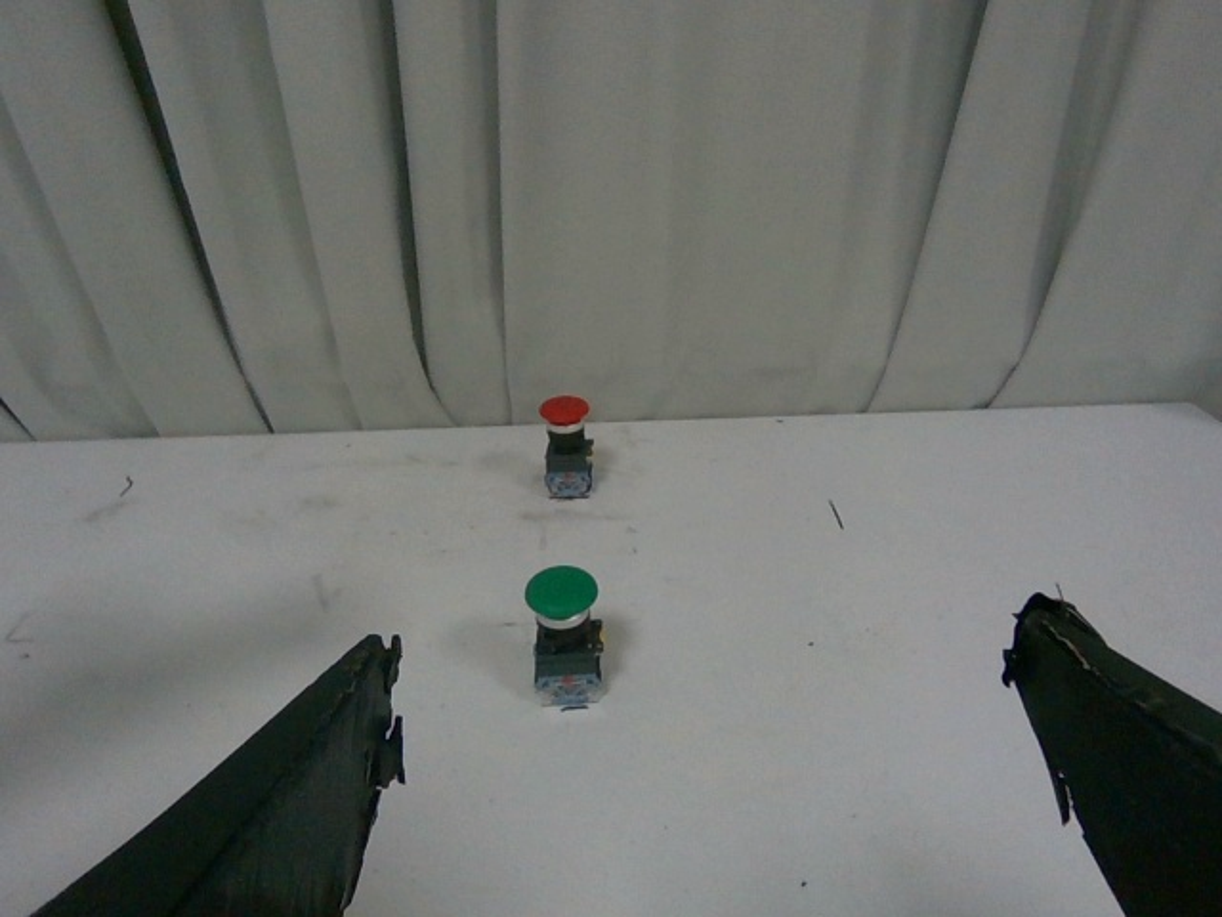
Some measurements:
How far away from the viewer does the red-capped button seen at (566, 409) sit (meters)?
From the lens, the red-capped button seen at (566, 409) is about 0.577 m away.
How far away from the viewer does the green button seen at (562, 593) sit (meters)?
From the lens, the green button seen at (562, 593) is about 0.394 m away.
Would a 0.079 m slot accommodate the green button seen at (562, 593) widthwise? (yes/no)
Yes
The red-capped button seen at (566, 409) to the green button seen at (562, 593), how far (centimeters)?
The distance separating the red-capped button seen at (566, 409) and the green button seen at (562, 593) is roughly 21.3 cm.
